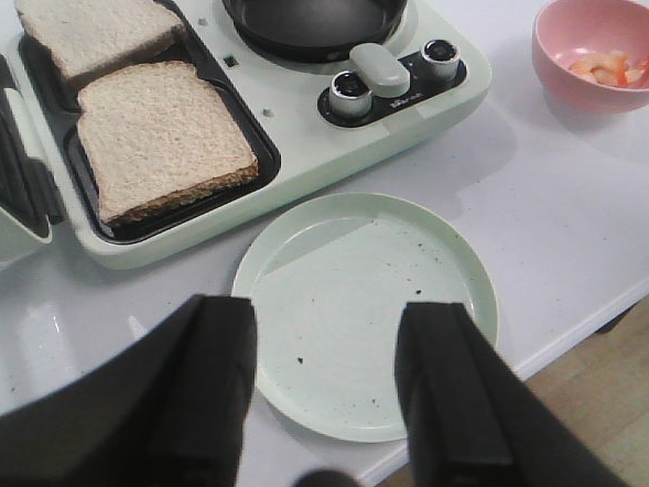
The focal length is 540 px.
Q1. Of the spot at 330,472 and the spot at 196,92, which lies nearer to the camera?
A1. The spot at 330,472

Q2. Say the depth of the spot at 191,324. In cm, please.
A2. 10.3 cm

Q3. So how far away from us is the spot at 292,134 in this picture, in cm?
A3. 40.7 cm

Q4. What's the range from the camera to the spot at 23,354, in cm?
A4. 37.9 cm

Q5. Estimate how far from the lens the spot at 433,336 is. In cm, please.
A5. 10.1 cm

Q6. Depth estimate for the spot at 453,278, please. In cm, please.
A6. 40.5 cm

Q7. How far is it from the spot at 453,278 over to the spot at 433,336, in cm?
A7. 31.3 cm

